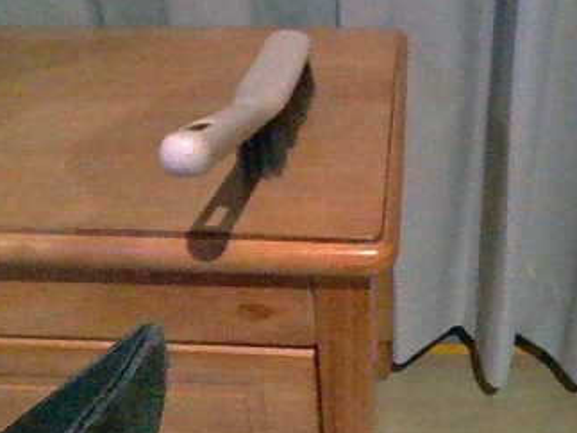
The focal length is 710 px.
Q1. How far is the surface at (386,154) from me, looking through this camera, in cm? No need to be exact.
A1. approximately 54cm

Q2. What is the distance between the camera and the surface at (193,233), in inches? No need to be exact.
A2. approximately 18in

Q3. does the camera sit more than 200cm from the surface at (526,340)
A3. no

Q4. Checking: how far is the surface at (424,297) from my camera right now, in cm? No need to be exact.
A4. approximately 104cm

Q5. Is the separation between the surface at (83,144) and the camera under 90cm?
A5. yes

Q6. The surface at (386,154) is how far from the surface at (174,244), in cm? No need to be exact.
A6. approximately 17cm

